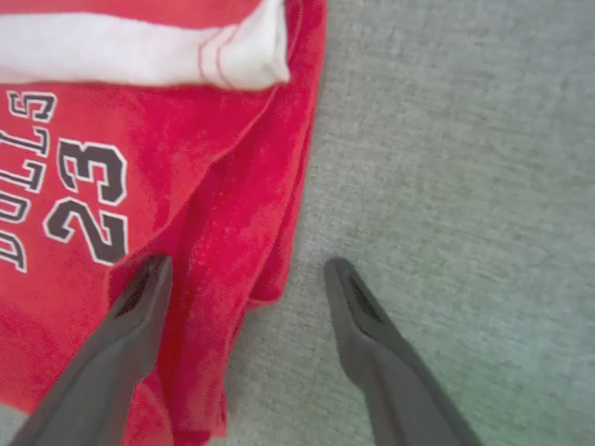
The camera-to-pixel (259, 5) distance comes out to eighty-three millimetres.
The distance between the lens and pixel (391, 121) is ninety-seven millimetres.
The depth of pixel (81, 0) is one hundred two millimetres.
